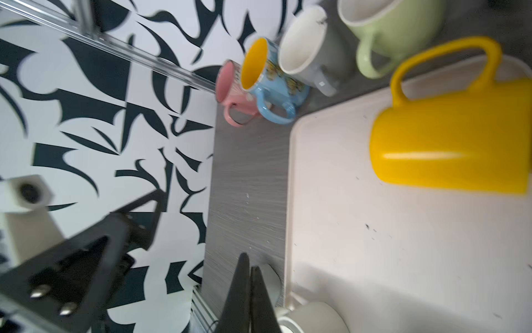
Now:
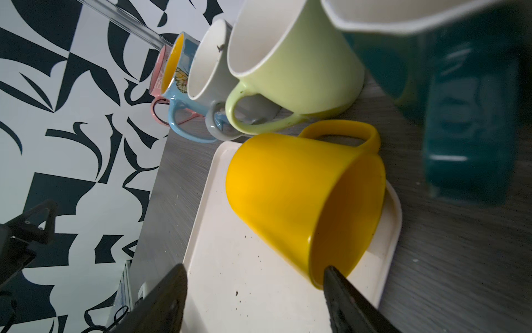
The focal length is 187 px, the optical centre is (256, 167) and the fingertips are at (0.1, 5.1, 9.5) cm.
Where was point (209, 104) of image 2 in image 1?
[314, 68]
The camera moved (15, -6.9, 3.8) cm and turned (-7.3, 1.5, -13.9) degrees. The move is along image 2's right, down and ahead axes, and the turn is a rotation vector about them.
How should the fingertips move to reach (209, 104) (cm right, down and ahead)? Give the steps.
Match in image 1: (314, 68)
Lens distortion: small
Without the rotation = (314, 68) rotated by (7.3, -1.5, 13.9) degrees = (339, 55)
Shift in x = 339 − 209 = 130 px
Pixels from centre = 339 − 256 = 83 px
Depth = (focal length × move right − pixels from centre × move ahead) ÷ shift = (187 × 15 − 83 × 3.8) ÷ 130 = (2805 − 315.4) ÷ 130 = 2489.6 ÷ 130 = 19.2 cm
Right of the camera ≈ -4.8 cm
Down from the camera ≈ -6.1 cm
From the fingertips = (right, down, depth) − fingertips = (-4.8, -6.1, 19.2) − (0.1, 5.1, 9.5) = (-4.9, -11.2, 9.7) cm
Would the fingertips close on that exact spot? no
